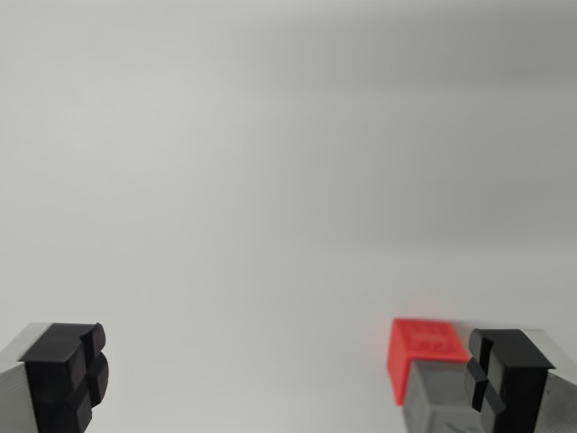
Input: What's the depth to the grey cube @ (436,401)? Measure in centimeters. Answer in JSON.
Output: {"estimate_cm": 34.1}
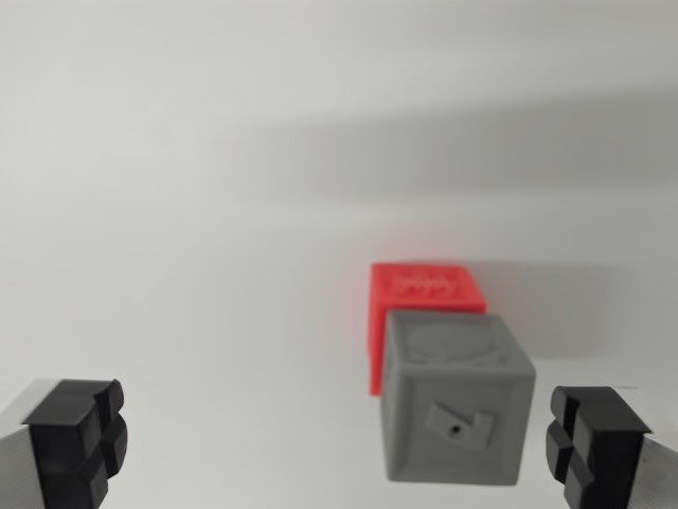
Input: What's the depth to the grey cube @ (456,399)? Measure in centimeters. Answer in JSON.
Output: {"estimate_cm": 21.4}
